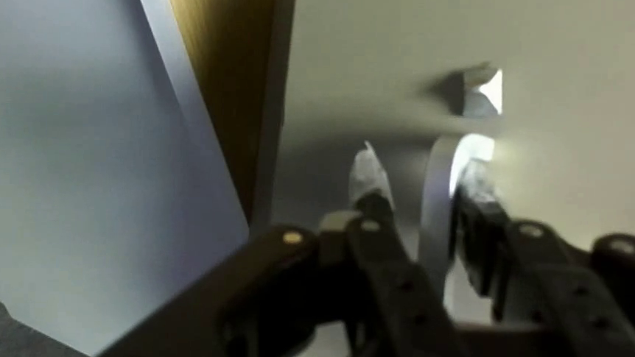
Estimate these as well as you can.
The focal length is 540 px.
Q: Between the point at (524, 286) and the point at (94, 343), which is nearer the lens?
A: point at (524, 286)
Q: What's the camera depth reading for the point at (465, 211) in m? Leave out the unit.
A: 0.158
Q: what depth is the point at (554, 135) at
Measure in m. Leave out the unit.
A: 0.177
Q: Depth-wise, the point at (471, 178) or the point at (502, 314): which comes first?
A: point at (502, 314)
Q: Checking: how far is the point at (468, 193) from my camera right now in m? Leave out the unit.
A: 0.157
Q: How far would I have to move to get from the point at (502, 314) to the point at (524, 286) in a straight line in m? Leave out the unit.
A: 0.022
